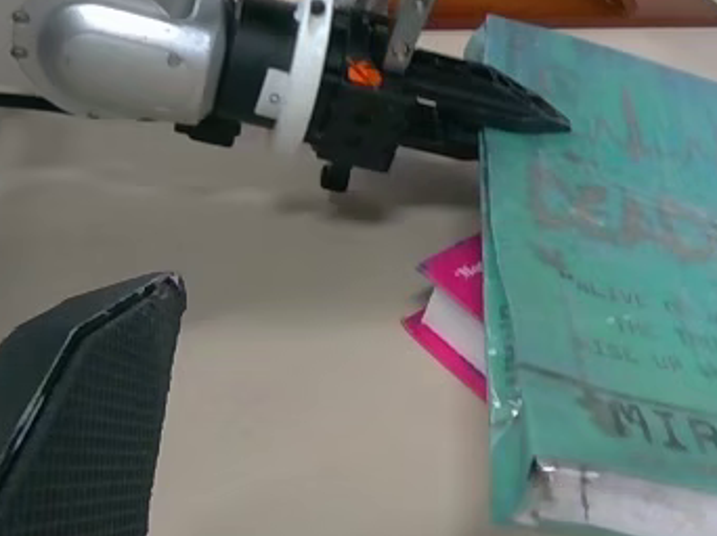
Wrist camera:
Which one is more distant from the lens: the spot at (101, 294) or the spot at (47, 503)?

The spot at (101, 294).

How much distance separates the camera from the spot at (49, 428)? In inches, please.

2.7 inches.

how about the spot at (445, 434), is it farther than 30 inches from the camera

No.

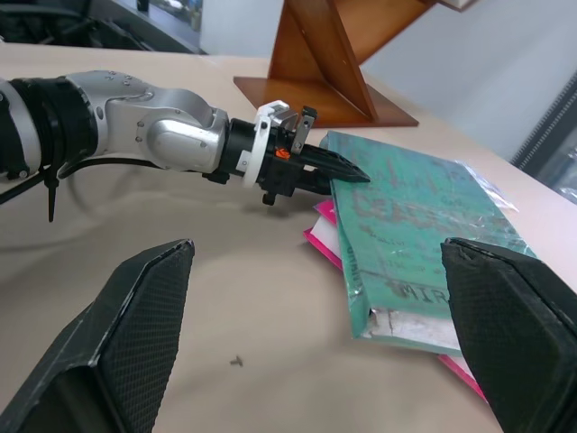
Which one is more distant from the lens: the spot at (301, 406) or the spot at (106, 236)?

The spot at (106, 236).

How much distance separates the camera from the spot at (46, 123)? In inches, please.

8.8 inches.

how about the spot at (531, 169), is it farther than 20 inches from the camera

Yes.

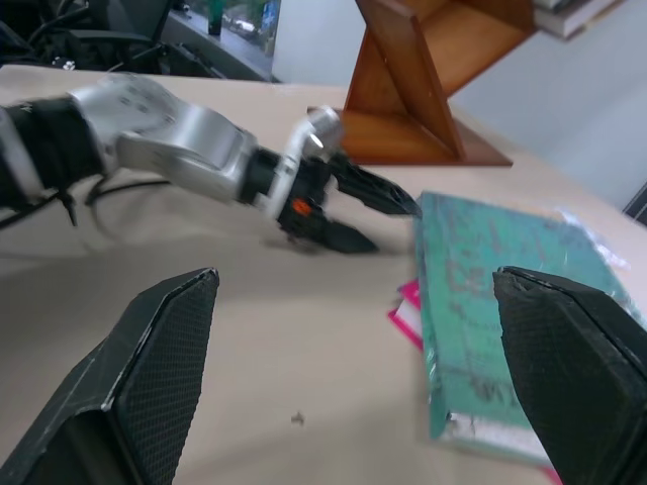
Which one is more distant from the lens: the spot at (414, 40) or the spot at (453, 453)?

The spot at (414, 40).

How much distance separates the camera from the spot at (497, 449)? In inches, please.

9.3 inches.

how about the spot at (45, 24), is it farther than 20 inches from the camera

Yes.

